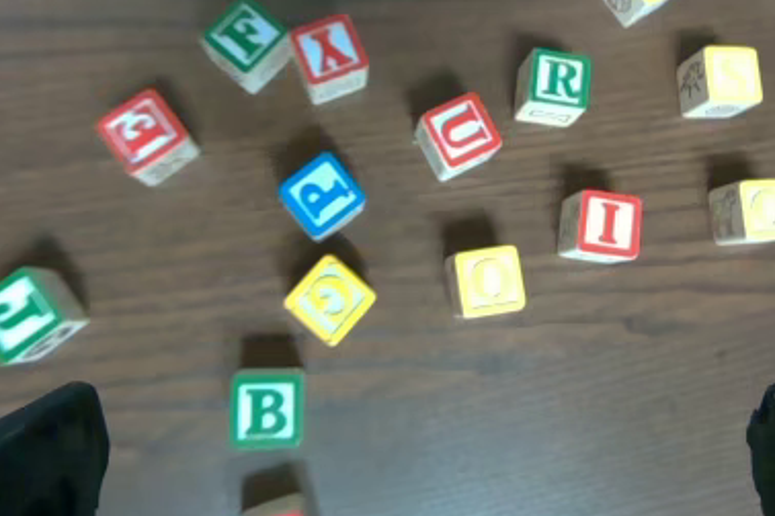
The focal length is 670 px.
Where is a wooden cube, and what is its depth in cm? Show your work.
Location: (29, 316)
Opposite edges: (0, 281), (51, 348)
Span in pixels = sqrt((51 - 0)^2 + (348 - 281)^2) = 84 px
True span ≈ 3.6 cm
Distance = focal length * true span / span in pixels = 670 * 3.6 / 84 = 28.7 cm
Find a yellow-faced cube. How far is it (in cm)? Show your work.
Location: (329, 299)
Opposite edges: (306, 326), (354, 273)
Span in pixels = sqrt((354 - 306)^2 + (326 - 273)^2) = 72 px
True span ≈ 3.1 cm
Distance = focal length * true span / span in pixels = 670 * 3.1 / 72 = 28.8 cm
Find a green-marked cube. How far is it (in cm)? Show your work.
Location: (265, 390)
Opposite edges: (267, 371), (267, 447)
Span in pixels = 447 - 371 = 76 px
True span ≈ 3.2 cm
Distance = focal length * true span / span in pixels = 670 * 3.2 / 76 = 28.2 cm
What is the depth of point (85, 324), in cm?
31.0
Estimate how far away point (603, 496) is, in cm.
32.6
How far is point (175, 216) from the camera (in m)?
0.325
